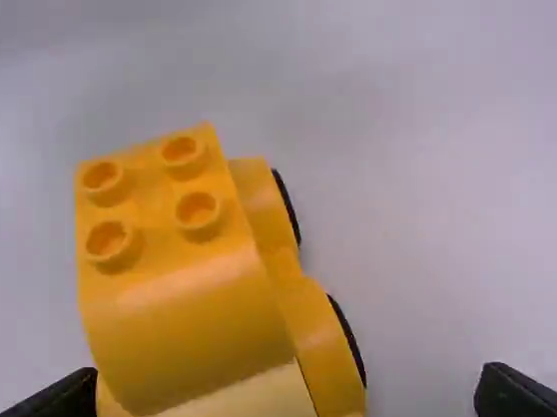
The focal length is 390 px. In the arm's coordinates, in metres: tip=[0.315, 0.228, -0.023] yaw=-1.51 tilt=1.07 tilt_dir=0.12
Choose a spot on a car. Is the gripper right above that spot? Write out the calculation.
Car: pixel (199, 300)
Spot straight below the gripper: (292, 387)
Gap right in the image ≈ -0.013 m
Gap up in the image ≈ 0.006 m
Image right, in the arm's axes = (cos(yaw), sin(yaw)) = (cos(-1.51), sin(-1.51)) = (0.061, -0.998)
Image up, in the arm's axes = (-sin(yaw), cos(yaw)) = (0.998, 0.061)
Move = gap right × image right + gap up × image up = -0.013 × (0.061, -0.998) + 0.006 × (0.998, 0.061) = (0.005, 0.013) m
New position = tip + move = (0.315, 0.228) + (0.005, 0.013) = (0.320, 0.241) m
Length of the move = √(0.005² + 0.013²) = 0.014 m
Lined up (within 0.02 m)? 0.014 < 0.02, so yes
